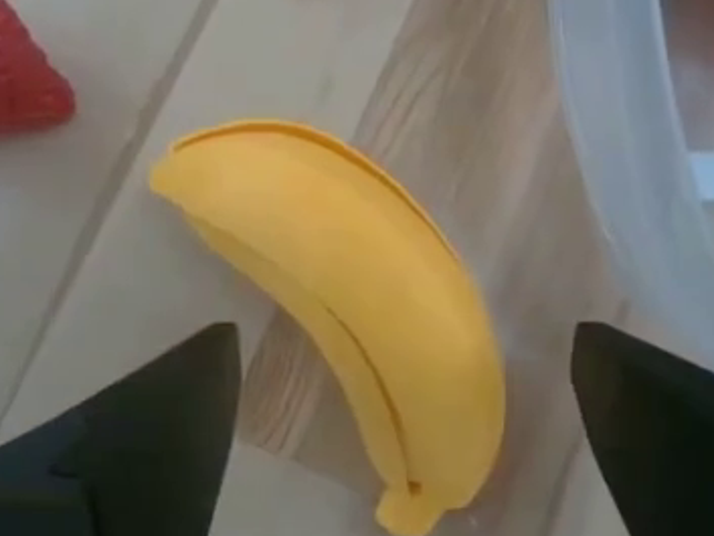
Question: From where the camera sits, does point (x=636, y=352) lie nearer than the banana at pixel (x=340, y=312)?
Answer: Yes.

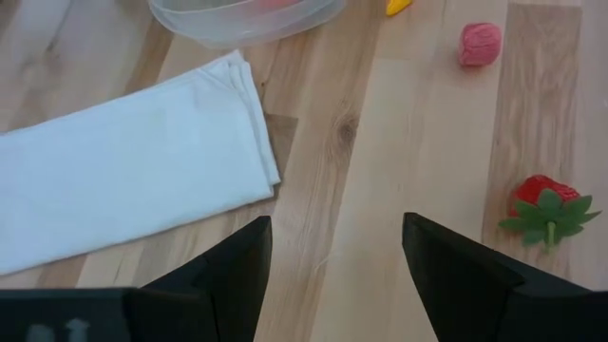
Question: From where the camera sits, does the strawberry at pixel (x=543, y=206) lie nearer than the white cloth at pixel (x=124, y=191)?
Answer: Yes.

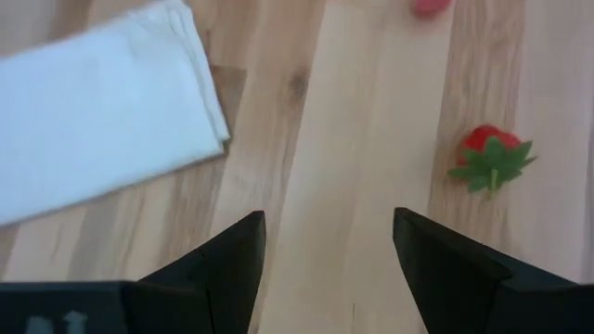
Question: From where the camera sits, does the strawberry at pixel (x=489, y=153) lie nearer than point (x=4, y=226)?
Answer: Yes.

